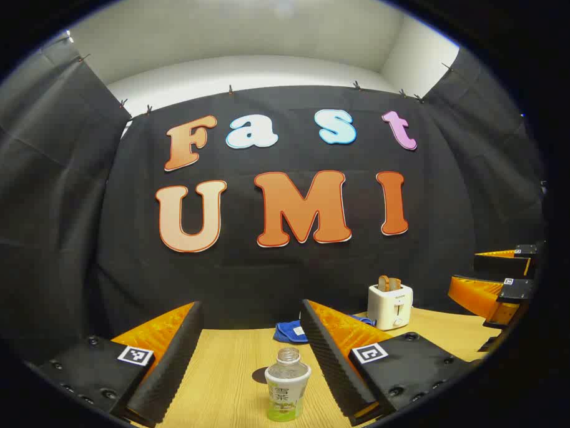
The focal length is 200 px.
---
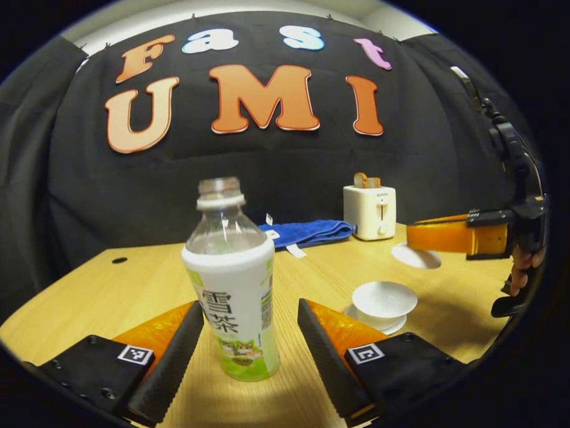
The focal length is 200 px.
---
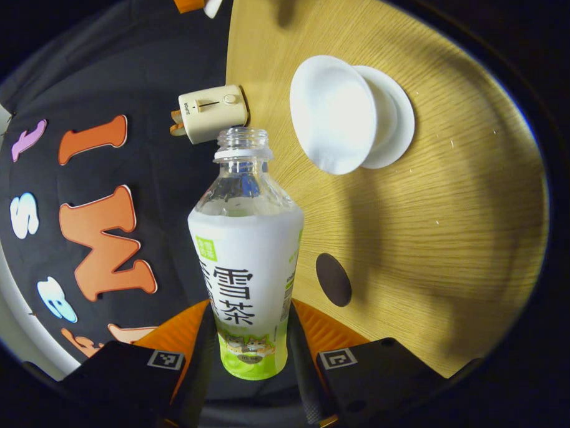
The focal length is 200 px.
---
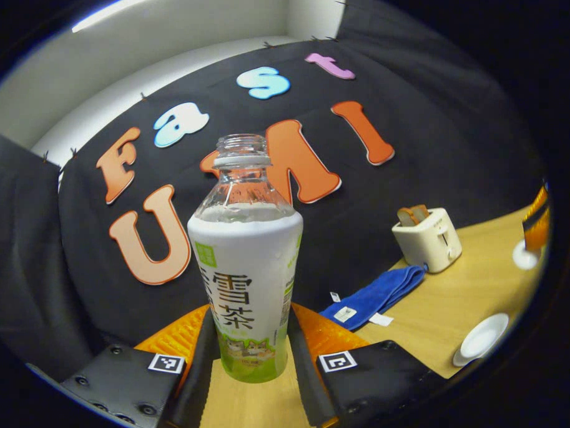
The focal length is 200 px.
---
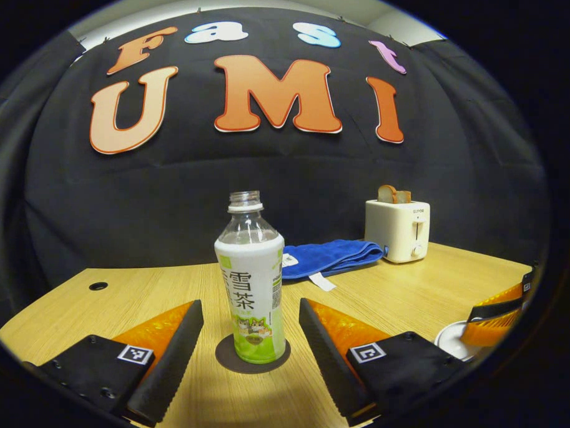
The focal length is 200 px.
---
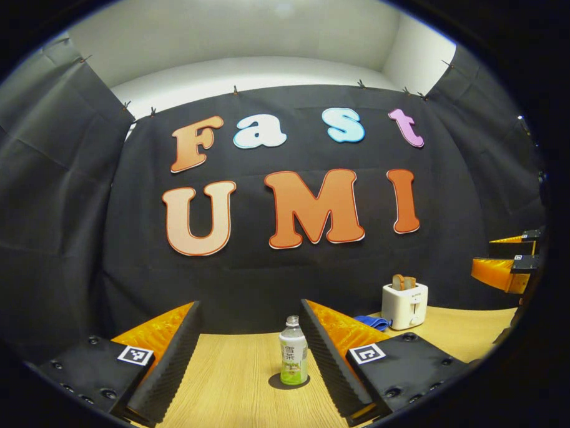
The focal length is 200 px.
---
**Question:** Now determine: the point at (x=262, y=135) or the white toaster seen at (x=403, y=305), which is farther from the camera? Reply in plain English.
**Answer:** In terms of distance to the camera, between the point at (x=262, y=135) and the white toaster seen at (x=403, y=305) the larger belongs to the point at (x=262, y=135).

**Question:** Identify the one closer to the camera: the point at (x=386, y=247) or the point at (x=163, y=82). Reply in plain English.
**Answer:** Depth-wise, of the point at (x=386, y=247) and the point at (x=163, y=82), the nearer is the point at (x=386, y=247).

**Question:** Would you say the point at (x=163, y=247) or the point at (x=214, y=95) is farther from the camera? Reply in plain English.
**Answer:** Comparing the point at (x=214, y=95) and the point at (x=163, y=247), the more distant object is the point at (x=214, y=95).

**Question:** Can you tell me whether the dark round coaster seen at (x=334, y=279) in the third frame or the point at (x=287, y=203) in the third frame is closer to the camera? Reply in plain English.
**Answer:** Between the point at (x=287, y=203) in the third frame and the dark round coaster seen at (x=334, y=279) in the third frame, the nearer to the camera turns out to be the point at (x=287, y=203) in the third frame.

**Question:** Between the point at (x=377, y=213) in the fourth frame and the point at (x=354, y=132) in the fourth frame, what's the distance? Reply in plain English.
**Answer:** distance from the point at (x=377, y=213) in the fourth frame to the point at (x=354, y=132) in the fourth frame is roughly 12.2 inches

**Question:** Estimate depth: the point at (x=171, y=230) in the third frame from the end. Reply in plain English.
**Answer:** The estimated depth of the point at (x=171, y=230) in the third frame from the end from the camera is 19.5 inches.

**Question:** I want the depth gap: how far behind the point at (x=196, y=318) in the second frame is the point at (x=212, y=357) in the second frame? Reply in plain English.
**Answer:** The extra depth of the point at (x=212, y=357) in the second frame over the point at (x=196, y=318) in the second frame is 1.6 inches.

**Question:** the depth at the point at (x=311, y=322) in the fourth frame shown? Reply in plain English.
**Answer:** Along the camera's viewing axis, the point at (x=311, y=322) in the fourth frame shown is 4.2 inches out.

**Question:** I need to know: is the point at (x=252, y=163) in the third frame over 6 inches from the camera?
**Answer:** nope

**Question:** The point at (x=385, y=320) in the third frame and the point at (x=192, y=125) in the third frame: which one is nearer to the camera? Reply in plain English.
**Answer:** Of the two, the point at (x=385, y=320) in the third frame and the point at (x=192, y=125) in the third frame, the one nearest the camera is the point at (x=385, y=320) in the third frame.

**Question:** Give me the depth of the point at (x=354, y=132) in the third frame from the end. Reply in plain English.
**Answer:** The point at (x=354, y=132) in the third frame from the end has a depth from the camera of 23.7 inches.

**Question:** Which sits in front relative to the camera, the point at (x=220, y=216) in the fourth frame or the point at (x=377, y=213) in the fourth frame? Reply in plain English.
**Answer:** Comparing the point at (x=220, y=216) in the fourth frame and the point at (x=377, y=213) in the fourth frame, the smaller distance from the camera belongs to the point at (x=220, y=216) in the fourth frame.

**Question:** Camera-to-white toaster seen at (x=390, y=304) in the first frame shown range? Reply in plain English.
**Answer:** Relative to the camera, the white toaster seen at (x=390, y=304) in the first frame shown sits at a depth of 19.1 inches.

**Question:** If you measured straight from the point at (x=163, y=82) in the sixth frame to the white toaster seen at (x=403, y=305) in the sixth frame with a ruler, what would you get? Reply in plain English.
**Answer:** A straight line from the point at (x=163, y=82) in the sixth frame to the white toaster seen at (x=403, y=305) in the sixth frame would be 77.9 inches long.

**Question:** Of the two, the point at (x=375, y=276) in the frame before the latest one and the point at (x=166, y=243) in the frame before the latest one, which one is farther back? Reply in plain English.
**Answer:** Looking at the point at (x=375, y=276) in the frame before the latest one and the point at (x=166, y=243) in the frame before the latest one, the one further back is the point at (x=166, y=243) in the frame before the latest one.

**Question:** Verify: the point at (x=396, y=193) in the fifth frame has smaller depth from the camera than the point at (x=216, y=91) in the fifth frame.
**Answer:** nope

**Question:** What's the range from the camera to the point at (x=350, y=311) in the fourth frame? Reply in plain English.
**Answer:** As far as I can tell, the point at (x=350, y=311) in the fourth frame is 17.3 inches from the camera.

